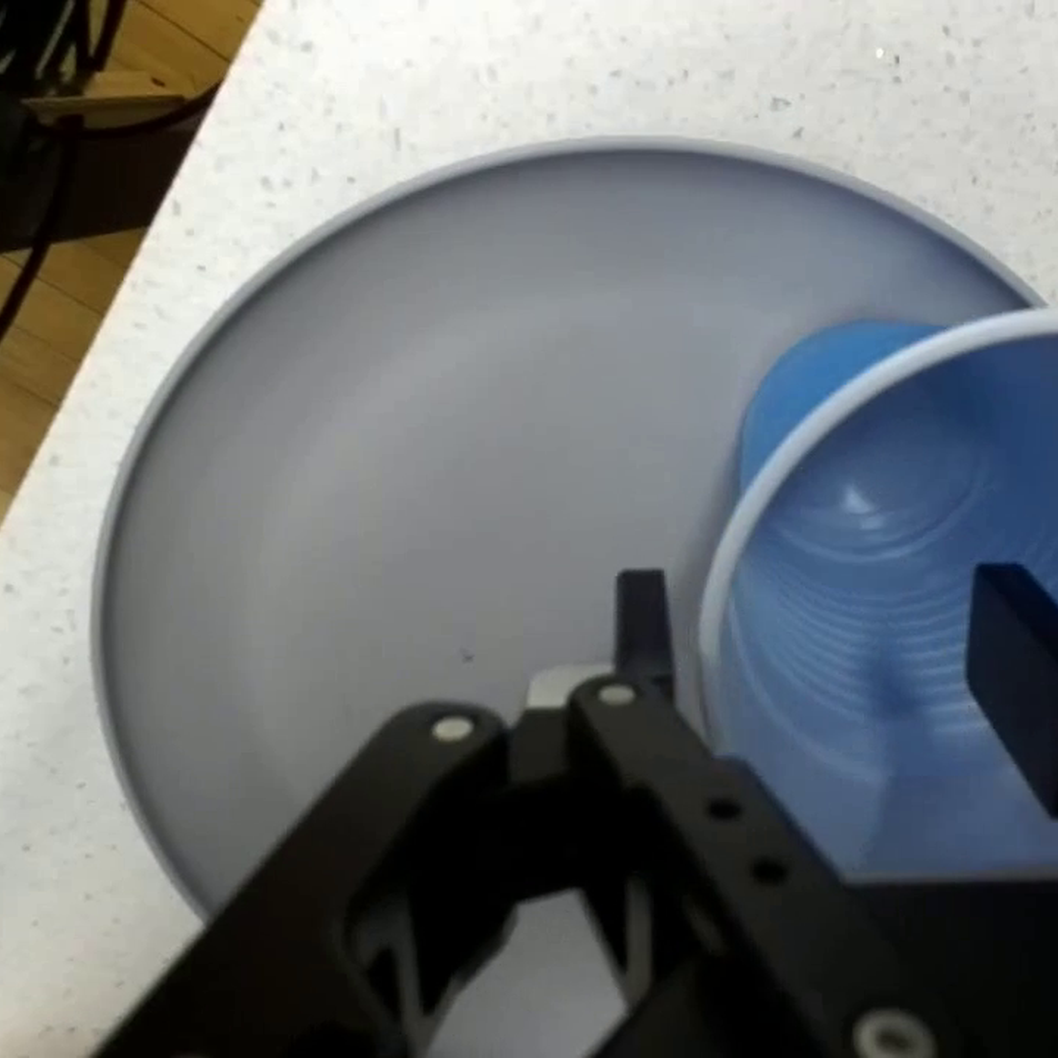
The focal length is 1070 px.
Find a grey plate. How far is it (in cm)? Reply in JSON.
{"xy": [437, 435], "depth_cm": 25.6}
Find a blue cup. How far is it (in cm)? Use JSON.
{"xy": [901, 431], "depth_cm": 23.5}
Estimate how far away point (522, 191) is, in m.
0.237
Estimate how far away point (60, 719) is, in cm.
28.6
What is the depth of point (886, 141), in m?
0.237
